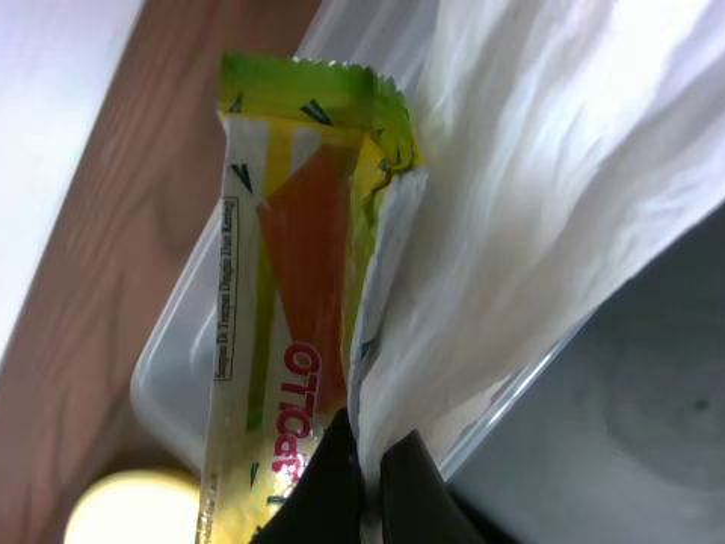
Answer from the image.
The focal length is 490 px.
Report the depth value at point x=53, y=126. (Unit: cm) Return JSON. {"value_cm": 29.6}
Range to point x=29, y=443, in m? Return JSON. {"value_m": 0.392}
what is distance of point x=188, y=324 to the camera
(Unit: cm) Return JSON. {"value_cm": 32.9}
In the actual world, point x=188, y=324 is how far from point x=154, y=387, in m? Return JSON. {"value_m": 0.058}
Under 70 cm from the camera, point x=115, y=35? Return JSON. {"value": true}
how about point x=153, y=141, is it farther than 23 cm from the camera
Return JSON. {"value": true}
